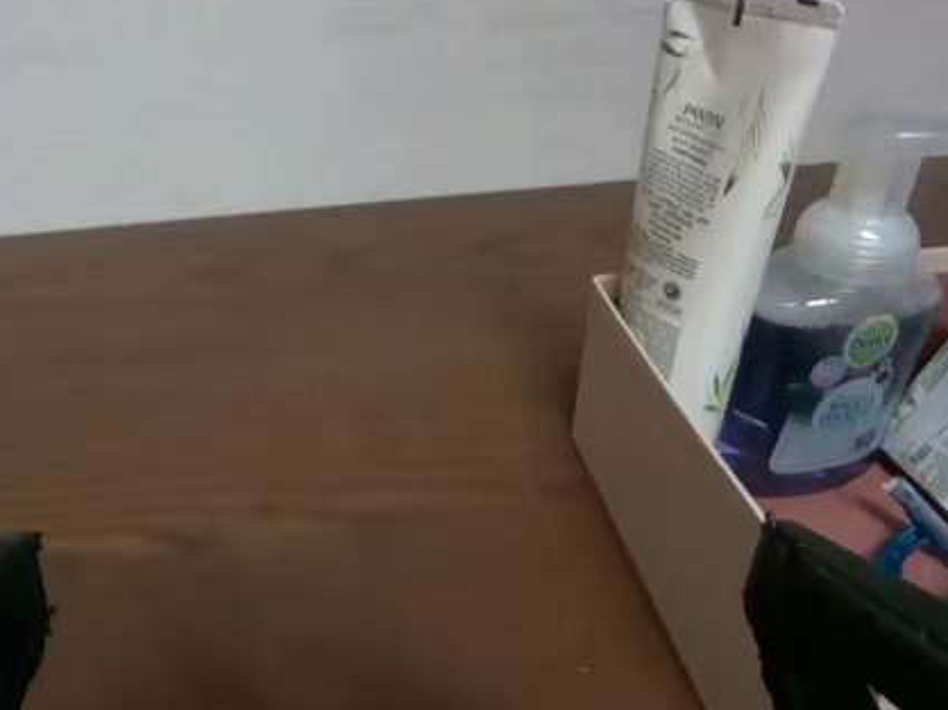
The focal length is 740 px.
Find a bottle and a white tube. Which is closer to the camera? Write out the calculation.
Bottle: pixel (842, 320), depth: about 27.8 cm
White tube: pixel (747, 44), depth: about 23.4 cm
Compare the depths: 23.4 < 27.8
Closer: white tube
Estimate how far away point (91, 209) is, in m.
0.596
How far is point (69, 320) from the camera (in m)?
0.479
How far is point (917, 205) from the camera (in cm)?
59.2
